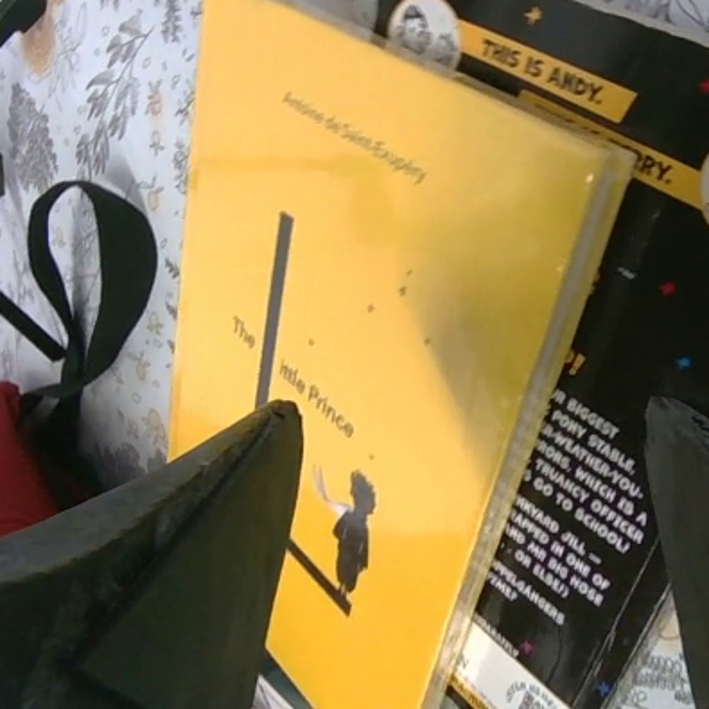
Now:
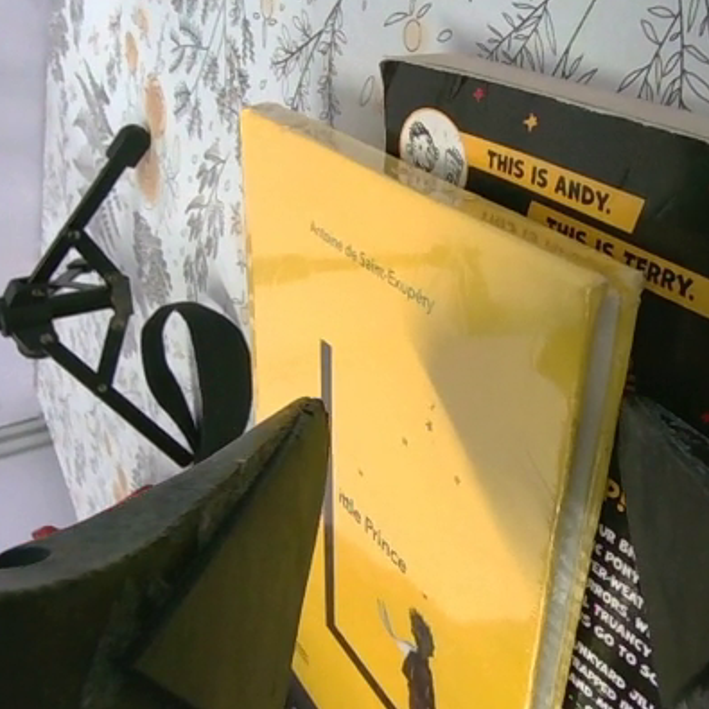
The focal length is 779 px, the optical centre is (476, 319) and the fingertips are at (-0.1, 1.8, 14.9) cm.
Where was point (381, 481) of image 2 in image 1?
[335, 349]
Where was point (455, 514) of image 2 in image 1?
[417, 375]
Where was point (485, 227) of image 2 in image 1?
[496, 104]
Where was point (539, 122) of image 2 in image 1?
[542, 16]
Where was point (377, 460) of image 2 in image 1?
[334, 328]
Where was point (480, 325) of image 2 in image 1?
[471, 198]
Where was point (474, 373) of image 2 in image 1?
[459, 242]
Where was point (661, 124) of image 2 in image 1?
[661, 27]
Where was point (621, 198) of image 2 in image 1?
[614, 91]
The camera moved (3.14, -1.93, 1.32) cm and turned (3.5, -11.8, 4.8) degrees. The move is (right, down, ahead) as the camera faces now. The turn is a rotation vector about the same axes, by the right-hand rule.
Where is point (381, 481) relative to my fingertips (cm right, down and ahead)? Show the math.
Match in image 1: (335, 349)
Lens distortion: small
Corrected for the turn = (335, 349) rotated by (-3.5, 11.8, -4.8) degrees = (501, 401)
Disparity in x = 501 - 381 = 120 px
Pixels from centre = 501 - 476 = 25 px
Depth = (focal length * move right - pixels from centre * move ahead) / disparity = (779 * 3.14 - 25 * 1.32) / 120 = (2446.06 - 33) / 120 = 2413.06 / 120 = 20.1 cm
Right of the camera = (x - centre x) * depth / focal length = (381 - 476) * 20.1 / 779 = -2.5 cm
Down from the camera = (y - centre y) * depth / focal length = (481 - 319) * 20.1 / 779 = 4.2 cm
Offset = (right, down, depth) - fingertips = (-2.5, 4.2, 20.1) - (-0.1, 1.8, 14.9) = (-2.4, 2.4, 5.2) cm
Would the fingertips close on that exact spot? no
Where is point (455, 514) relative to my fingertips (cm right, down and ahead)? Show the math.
Match in image 1: (417, 375)
Lens distortion: small
Corrected for the turn = (417, 375) rotated by (-3.5, 11.8, -4.8) degrees = (585, 422)
Disparity in x = 585 - 455 = 130 px
Pixels from centre = 585 - 476 = 109 px
Depth = (focal length * move right - pixels from centre * move ahead) / disparity = (779 * 3.14 - 109 * 1.32) / 130 = (2446.06 - 143.88) / 130 = 2302.18 / 130 = 17.7 cm
Right of the camera = (x - centre x) * depth / focal length = (455 - 476) * 17.7 / 779 = -0.5 cm
Down from the camera = (y - centre y) * depth / focal length = (514 - 319) * 17.7 / 779 = 4.4 cm
Offset = (right, down, depth) - fingertips = (-0.5, 4.4, 17.7) - (-0.1, 1.8, 14.9) = (-0.4, 2.6, 2.8) cm
Would the fingertips close on that exact spot? no
